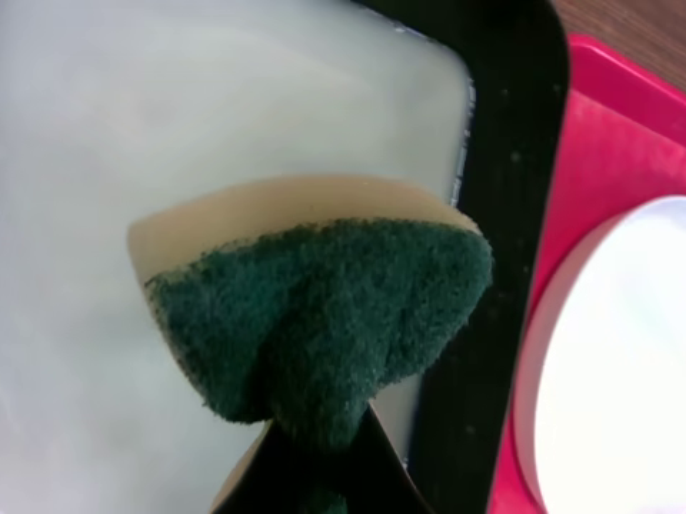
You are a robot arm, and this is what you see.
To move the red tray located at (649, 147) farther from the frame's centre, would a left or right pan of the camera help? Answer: left
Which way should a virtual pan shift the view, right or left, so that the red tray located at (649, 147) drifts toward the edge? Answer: left
